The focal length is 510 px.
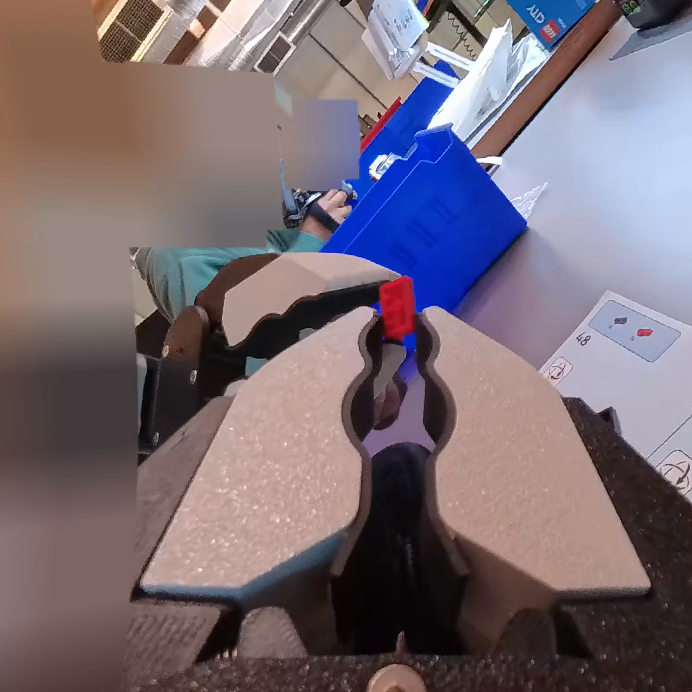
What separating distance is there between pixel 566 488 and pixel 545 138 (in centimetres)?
55.4

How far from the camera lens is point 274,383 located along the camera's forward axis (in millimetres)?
101

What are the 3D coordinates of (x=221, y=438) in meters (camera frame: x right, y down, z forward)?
(-0.020, 0.015, 0.088)

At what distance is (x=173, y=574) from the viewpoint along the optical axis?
68 millimetres

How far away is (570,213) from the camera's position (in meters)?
0.358

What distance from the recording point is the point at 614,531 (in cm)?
6.7

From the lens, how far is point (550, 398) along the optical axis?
9.2 cm

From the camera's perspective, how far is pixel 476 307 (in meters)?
0.394

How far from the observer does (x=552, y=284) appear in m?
0.314

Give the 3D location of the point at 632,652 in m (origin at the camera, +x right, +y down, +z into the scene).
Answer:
(0.033, 0.035, 0.054)

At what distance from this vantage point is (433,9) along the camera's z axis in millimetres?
4031

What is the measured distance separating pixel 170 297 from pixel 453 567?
1017mm

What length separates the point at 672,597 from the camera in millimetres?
59

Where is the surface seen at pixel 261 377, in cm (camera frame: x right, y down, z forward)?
(-1.6, 0.6, 10.2)
